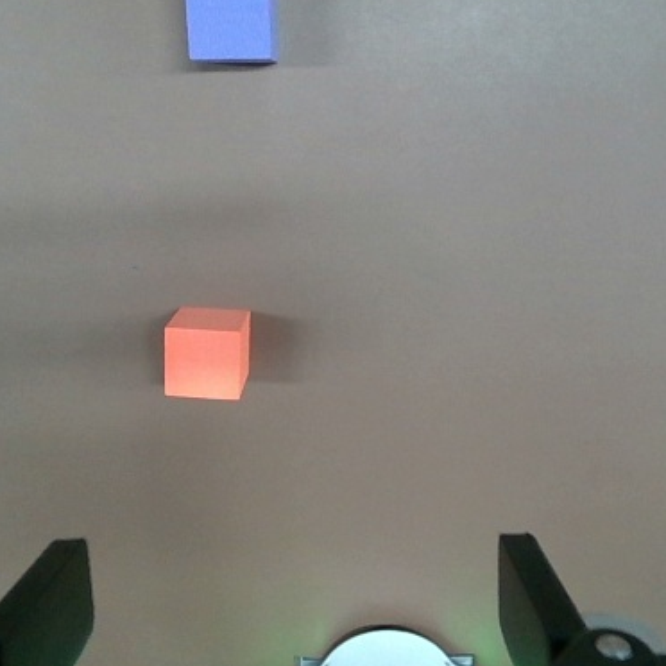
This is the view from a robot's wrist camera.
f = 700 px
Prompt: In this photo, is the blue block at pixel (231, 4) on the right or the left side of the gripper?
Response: left

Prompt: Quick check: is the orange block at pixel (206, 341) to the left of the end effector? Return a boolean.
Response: true

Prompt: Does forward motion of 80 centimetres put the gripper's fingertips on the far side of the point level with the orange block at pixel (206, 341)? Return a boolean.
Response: true

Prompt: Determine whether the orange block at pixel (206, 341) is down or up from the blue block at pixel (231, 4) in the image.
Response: down

